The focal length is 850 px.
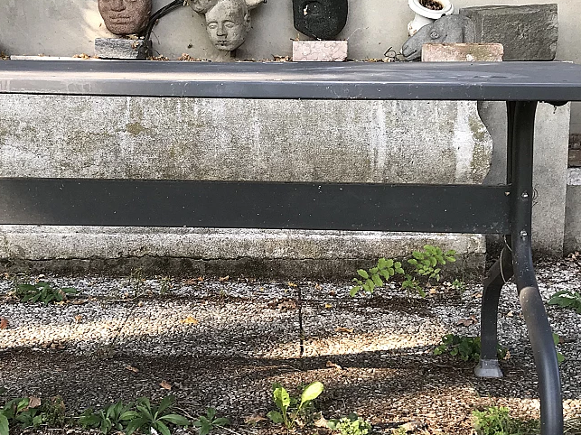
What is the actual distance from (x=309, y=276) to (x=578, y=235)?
1.46 meters

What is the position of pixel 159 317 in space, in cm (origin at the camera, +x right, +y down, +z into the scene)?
(-52, 39, 336)

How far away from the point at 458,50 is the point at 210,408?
7.81 feet

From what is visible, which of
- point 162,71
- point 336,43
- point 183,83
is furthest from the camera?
point 336,43

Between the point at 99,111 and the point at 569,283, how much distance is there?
7.48 ft

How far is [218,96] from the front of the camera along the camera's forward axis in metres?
1.66

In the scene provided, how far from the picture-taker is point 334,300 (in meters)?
3.63

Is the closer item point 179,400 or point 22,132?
point 179,400

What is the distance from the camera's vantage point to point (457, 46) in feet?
13.6

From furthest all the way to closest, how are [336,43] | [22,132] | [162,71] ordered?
1. [336,43]
2. [22,132]
3. [162,71]

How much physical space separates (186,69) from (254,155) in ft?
4.97

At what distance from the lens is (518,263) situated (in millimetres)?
2264

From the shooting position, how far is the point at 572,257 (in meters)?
4.42

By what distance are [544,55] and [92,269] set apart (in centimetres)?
247

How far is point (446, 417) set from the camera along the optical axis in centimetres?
248

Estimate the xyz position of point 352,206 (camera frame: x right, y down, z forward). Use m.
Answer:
(0.16, -0.03, 2.30)

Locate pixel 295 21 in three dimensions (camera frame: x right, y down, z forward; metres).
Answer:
(0.02, -1.12, 4.84)

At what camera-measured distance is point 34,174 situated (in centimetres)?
384

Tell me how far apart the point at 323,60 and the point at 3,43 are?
76.1 inches

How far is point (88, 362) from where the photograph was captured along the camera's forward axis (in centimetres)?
284

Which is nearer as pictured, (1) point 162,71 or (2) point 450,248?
(1) point 162,71

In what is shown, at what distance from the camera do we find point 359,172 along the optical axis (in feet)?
12.9

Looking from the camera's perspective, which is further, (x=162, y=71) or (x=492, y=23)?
(x=492, y=23)
